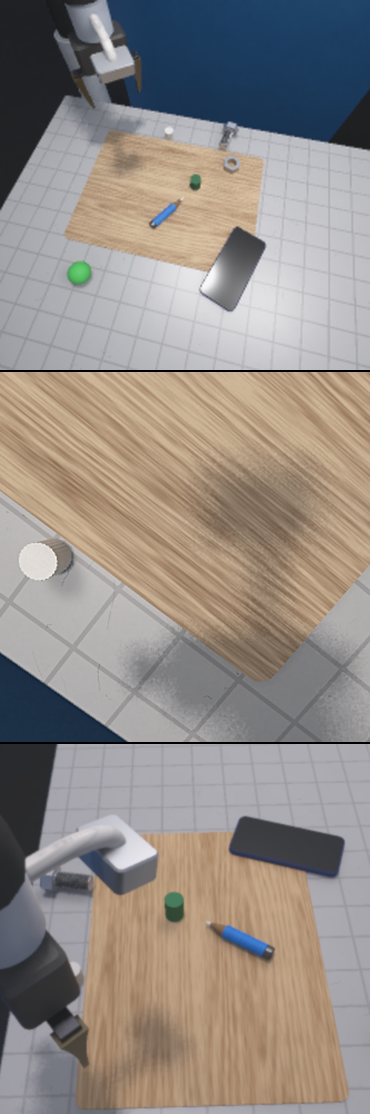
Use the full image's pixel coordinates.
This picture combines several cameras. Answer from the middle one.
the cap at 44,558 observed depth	0.22m
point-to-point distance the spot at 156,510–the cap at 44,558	0.06m
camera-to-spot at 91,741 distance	0.79m
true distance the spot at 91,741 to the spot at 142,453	0.71m
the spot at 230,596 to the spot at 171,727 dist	0.09m
